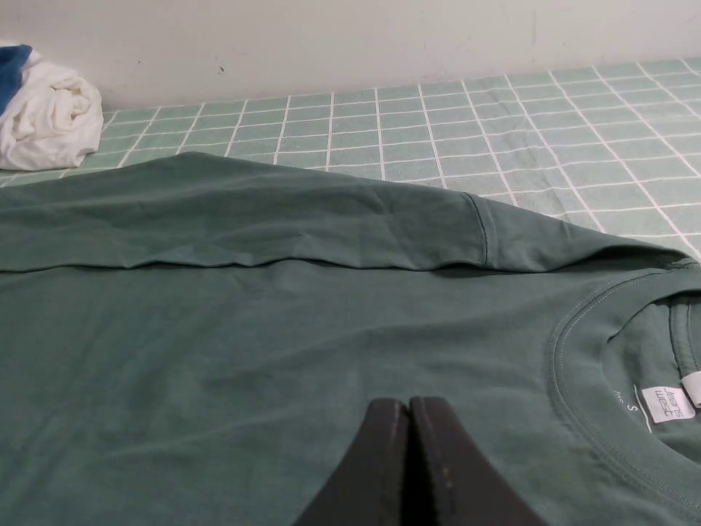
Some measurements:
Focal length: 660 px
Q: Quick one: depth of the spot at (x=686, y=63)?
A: Close to 71.4 centimetres.
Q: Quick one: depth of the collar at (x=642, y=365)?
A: Close to 33.0 centimetres.
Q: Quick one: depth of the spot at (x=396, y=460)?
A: Close to 9.1 centimetres.
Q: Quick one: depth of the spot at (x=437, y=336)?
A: Close to 36.8 centimetres.
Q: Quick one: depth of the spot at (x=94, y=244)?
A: Close to 48.8 centimetres.
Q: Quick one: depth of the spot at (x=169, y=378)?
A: Close to 36.3 centimetres.
